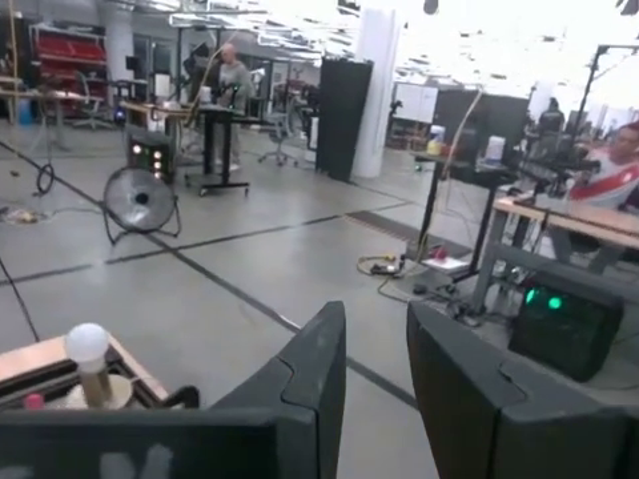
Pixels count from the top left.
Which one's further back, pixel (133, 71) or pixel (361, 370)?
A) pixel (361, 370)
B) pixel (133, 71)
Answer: B
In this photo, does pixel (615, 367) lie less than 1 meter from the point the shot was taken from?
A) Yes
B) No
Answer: B
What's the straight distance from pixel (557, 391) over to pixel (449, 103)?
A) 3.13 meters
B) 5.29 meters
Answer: A
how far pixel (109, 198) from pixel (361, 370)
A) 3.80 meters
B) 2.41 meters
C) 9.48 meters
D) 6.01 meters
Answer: B
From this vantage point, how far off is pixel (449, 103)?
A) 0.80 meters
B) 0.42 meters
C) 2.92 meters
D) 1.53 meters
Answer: C
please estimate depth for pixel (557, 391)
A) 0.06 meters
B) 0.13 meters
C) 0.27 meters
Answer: A
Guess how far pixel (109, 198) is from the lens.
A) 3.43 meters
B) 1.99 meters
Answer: A
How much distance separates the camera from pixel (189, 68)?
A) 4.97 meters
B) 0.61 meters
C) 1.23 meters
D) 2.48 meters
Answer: A
